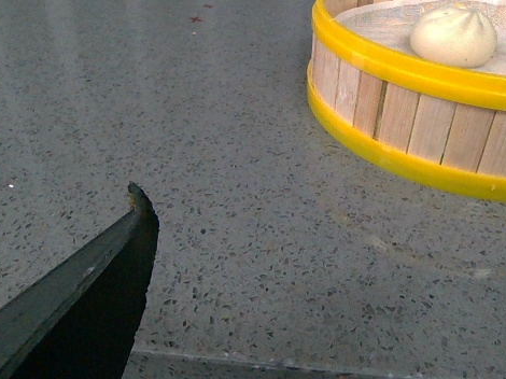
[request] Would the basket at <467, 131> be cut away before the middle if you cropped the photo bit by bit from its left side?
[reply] No.
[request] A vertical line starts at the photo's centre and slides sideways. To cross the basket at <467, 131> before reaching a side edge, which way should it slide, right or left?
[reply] Right.
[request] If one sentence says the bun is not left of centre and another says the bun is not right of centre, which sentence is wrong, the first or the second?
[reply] The second.
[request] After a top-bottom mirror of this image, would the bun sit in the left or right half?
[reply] Right.
